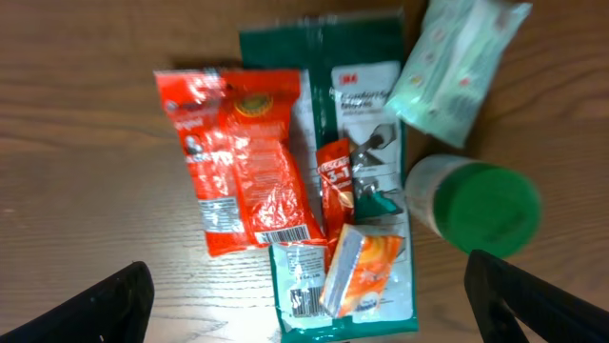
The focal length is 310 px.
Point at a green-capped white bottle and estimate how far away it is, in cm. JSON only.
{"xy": [481, 205], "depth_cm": 21.2}
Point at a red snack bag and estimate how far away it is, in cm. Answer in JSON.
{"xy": [243, 157], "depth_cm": 23.9}
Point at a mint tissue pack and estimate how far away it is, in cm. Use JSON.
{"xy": [457, 67], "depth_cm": 25.1}
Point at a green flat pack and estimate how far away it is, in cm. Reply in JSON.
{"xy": [357, 105], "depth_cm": 26.4}
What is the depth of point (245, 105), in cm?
23.4
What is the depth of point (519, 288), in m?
0.071
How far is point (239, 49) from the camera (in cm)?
26.5
